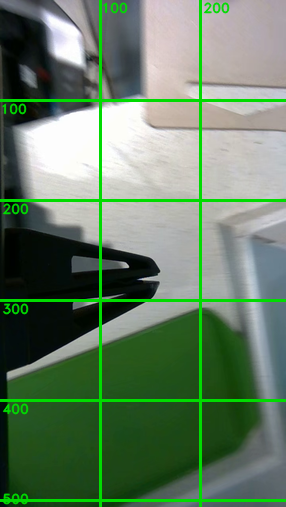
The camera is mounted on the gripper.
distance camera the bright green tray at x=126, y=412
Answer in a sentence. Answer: Relative to the camera, the bright green tray at x=126, y=412 sits at a depth of 39.3 cm.
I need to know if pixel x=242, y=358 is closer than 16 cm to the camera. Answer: no
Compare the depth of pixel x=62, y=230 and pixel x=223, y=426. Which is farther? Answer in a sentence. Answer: Of pixel x=62, y=230 and pixel x=223, y=426, the one farther from the camera is pixel x=223, y=426.
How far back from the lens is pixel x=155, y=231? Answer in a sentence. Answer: The z-distance from the camera to pixel x=155, y=231 is 34.0 cm.
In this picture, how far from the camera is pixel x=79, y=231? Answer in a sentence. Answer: Pixel x=79, y=231 lies at roughly 30.9 cm from the camera.
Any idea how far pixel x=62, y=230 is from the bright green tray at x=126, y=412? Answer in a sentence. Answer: Measured in 3D, the distance from pixel x=62, y=230 to the bright green tray at x=126, y=412 is 29.6 cm.
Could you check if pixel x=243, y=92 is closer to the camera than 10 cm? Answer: no
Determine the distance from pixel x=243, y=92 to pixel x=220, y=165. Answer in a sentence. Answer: The straight-line distance between pixel x=243, y=92 and pixel x=220, y=165 is 9.2 cm.
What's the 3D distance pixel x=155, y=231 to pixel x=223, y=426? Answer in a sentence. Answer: From pixel x=155, y=231 to pixel x=223, y=426 it is 36.7 cm.
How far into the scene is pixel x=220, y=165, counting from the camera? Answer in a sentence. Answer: Measured from the camera, pixel x=220, y=165 is 33.8 cm away.
